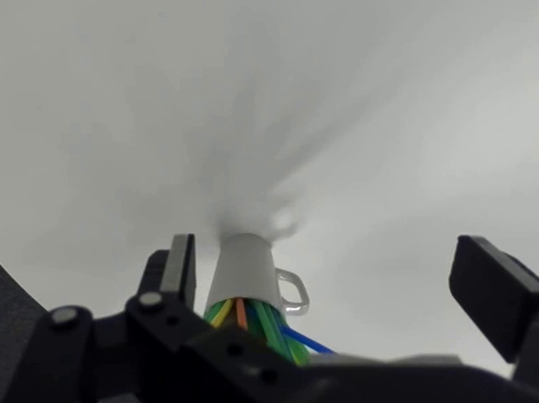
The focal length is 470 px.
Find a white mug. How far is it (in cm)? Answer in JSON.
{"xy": [249, 277], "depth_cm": 49.8}
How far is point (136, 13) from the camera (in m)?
0.414
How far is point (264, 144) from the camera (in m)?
0.489
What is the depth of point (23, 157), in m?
0.516
